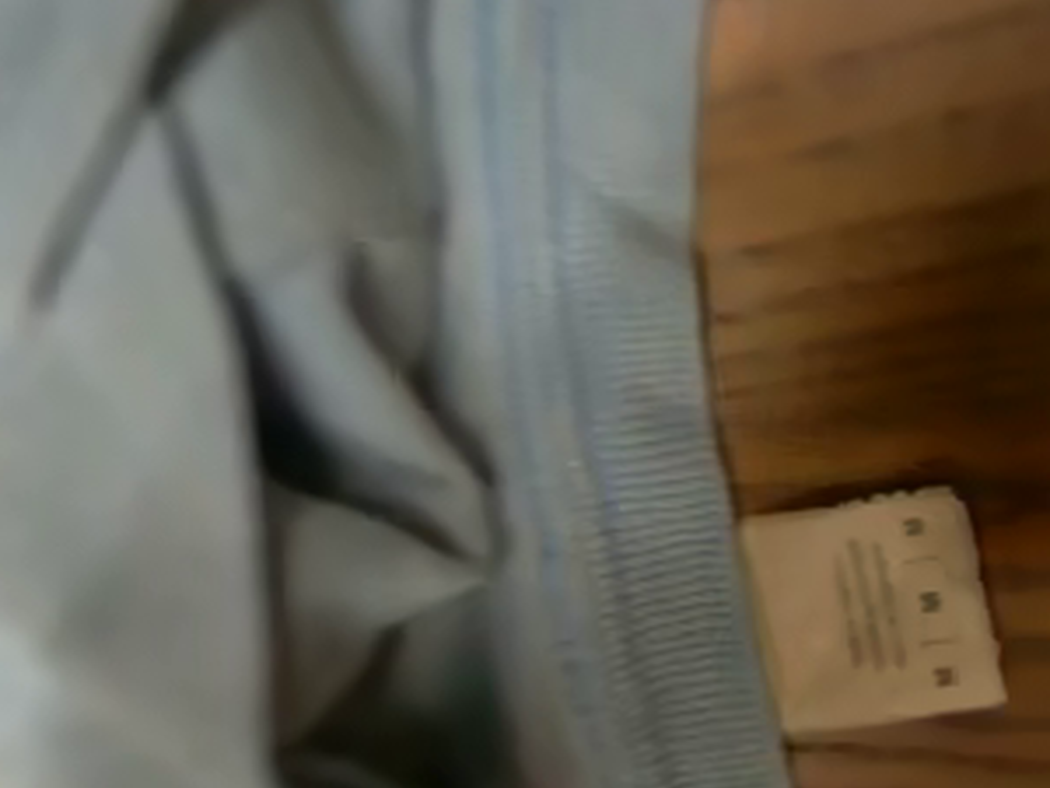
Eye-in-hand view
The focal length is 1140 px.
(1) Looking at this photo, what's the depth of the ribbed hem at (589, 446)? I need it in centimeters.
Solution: About 13 centimeters.
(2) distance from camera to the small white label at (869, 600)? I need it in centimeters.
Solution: I'd estimate 13 centimeters.
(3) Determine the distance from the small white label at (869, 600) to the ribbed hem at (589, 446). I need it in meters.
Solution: About 0.04 meters.
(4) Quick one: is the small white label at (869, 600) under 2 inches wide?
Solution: yes
